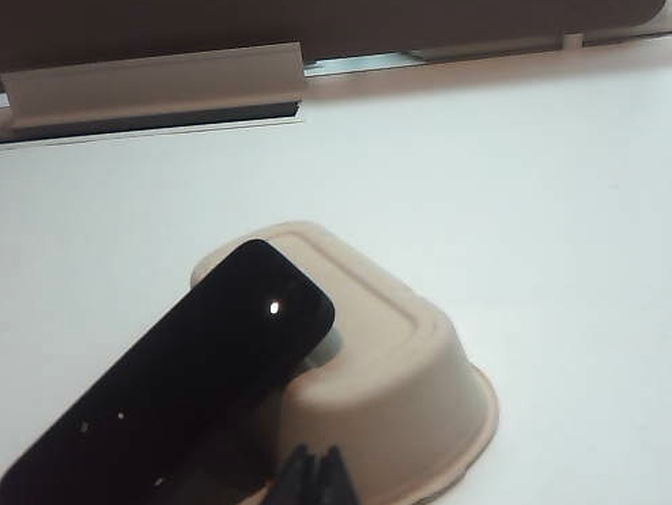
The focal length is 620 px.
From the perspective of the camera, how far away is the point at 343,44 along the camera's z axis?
74.4cm

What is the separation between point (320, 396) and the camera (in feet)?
0.803

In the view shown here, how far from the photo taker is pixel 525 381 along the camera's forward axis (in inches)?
11.76

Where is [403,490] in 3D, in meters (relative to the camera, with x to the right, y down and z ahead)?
(0.027, 0.096, 0.253)

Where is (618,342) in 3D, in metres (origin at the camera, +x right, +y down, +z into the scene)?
(0.144, 0.046, 0.310)

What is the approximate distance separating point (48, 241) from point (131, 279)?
0.369ft

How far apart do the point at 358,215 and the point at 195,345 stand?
218 millimetres

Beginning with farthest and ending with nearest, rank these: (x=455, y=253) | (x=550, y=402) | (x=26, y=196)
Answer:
(x=26, y=196) > (x=455, y=253) > (x=550, y=402)

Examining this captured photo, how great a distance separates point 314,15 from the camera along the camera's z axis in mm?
726

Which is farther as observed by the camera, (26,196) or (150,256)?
(26,196)

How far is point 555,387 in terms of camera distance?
0.959 feet

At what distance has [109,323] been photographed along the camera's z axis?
0.398 m

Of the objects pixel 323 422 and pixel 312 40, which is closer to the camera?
pixel 323 422

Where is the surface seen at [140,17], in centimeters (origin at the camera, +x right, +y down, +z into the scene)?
(-23.2, -28.1, 74.9)

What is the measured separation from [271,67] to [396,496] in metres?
0.587

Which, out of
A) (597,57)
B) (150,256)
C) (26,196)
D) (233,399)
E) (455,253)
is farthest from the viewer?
(597,57)

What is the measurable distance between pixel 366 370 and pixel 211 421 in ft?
0.203

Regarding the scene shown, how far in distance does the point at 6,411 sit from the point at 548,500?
0.278 meters

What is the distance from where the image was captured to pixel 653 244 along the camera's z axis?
0.376 metres

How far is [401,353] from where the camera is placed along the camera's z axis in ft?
0.837

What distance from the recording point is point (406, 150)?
0.552 meters

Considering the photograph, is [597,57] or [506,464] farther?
[597,57]

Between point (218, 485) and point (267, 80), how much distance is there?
0.564m
